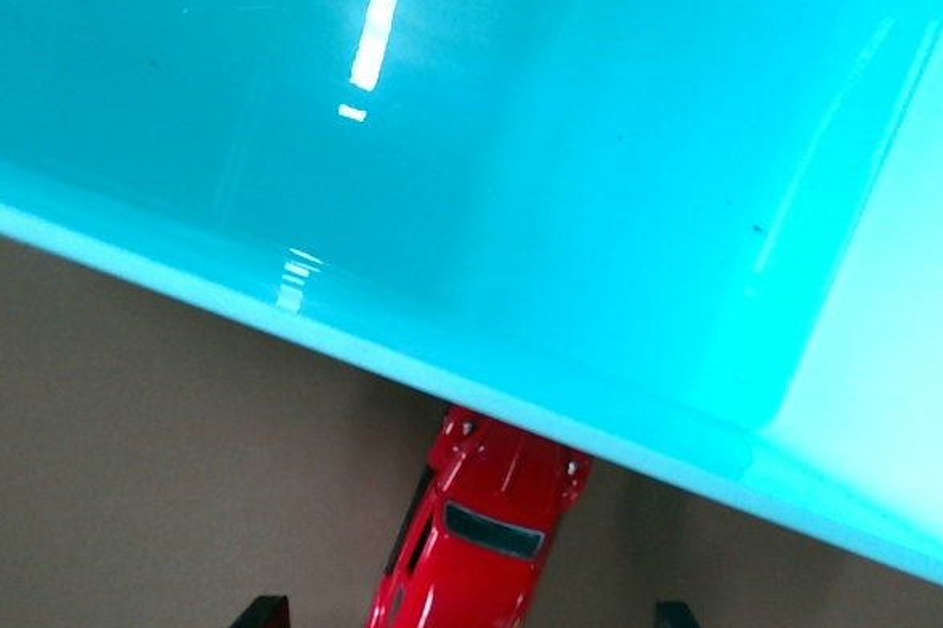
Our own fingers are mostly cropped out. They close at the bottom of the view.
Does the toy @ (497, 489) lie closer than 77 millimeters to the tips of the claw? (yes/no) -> Yes.
